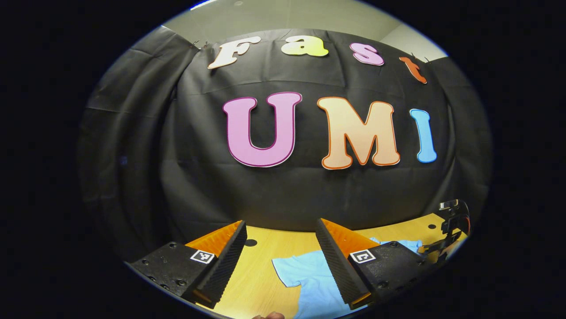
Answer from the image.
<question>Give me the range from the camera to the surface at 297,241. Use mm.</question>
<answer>448 millimetres</answer>
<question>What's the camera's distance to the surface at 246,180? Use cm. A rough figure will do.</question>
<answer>52 centimetres</answer>
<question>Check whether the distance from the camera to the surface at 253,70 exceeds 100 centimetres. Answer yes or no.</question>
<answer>no</answer>
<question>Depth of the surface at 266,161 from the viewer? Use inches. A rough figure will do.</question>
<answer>20 inches</answer>
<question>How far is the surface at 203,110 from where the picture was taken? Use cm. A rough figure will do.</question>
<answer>54 centimetres</answer>
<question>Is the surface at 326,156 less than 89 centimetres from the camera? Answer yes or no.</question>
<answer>yes</answer>
